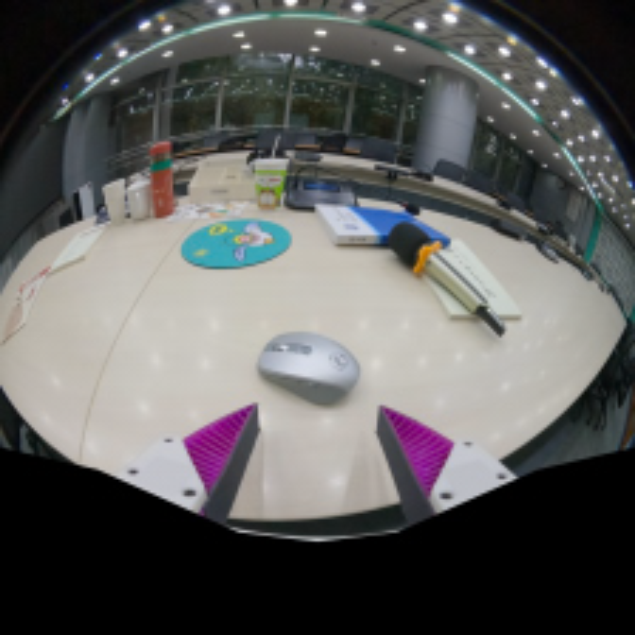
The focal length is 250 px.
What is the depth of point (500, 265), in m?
0.568
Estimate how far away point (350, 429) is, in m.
0.208
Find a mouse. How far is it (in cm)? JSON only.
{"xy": [313, 367], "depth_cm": 21.8}
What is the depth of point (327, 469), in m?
0.177
